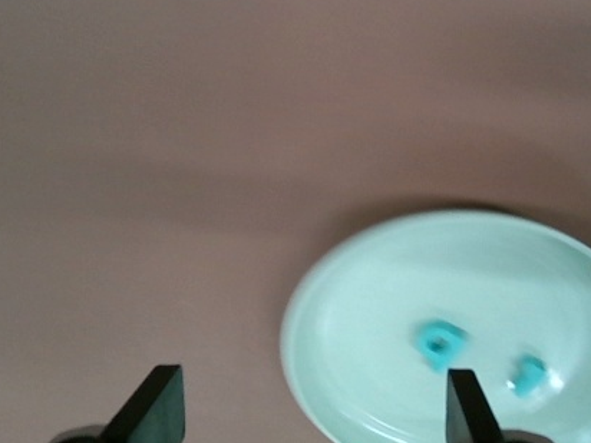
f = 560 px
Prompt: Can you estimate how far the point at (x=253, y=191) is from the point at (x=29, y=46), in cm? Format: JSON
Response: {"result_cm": 13}

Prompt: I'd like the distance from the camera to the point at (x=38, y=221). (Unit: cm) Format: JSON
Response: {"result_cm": 35}

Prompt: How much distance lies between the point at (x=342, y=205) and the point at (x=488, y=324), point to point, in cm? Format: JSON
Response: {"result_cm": 11}

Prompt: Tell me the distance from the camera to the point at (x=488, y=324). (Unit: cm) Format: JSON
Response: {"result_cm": 31}

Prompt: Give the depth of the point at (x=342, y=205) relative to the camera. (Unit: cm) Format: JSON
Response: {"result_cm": 29}

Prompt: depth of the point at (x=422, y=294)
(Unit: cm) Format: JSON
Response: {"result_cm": 31}

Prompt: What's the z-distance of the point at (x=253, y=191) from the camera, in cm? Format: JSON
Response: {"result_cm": 30}

